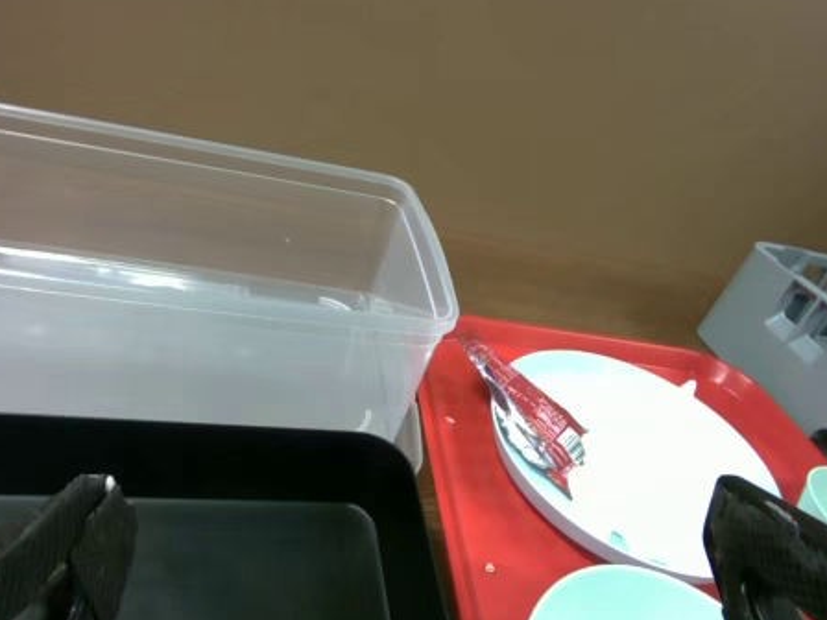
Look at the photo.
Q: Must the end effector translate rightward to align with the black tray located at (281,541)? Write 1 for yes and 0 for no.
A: 0
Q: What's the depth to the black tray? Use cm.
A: Roughly 27.7 centimetres.
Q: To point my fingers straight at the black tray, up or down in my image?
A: It's down.
